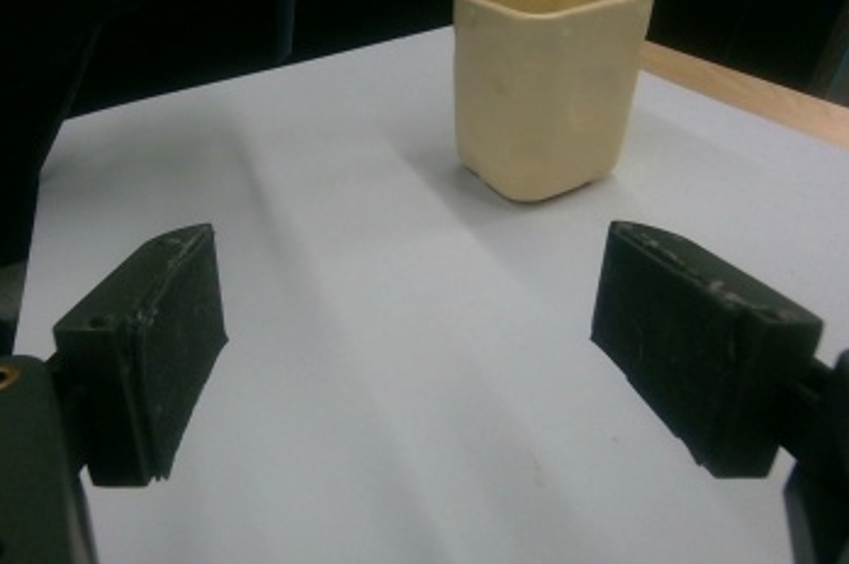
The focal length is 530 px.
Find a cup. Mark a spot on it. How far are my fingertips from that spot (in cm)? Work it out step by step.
Where the fingertips would meet: pixel (413, 302), depth ≈ 11.2 cm
Cup: pixel (548, 35), depth ≈ 24.9 cm
Forward = object depth − fingertip depth = 24.9 − 11.2 = 13.7 cm
Right of the fingertips ≈ 7.5 cm
Down from the fingertips ≈ -11.9 cm
Total distance = √(forward² + right² + down²) = √(13.7² + 7.5² + (-11.9)²) = 19.6 cm
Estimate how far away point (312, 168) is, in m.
0.385
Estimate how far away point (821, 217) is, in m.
0.285
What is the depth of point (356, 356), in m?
0.247
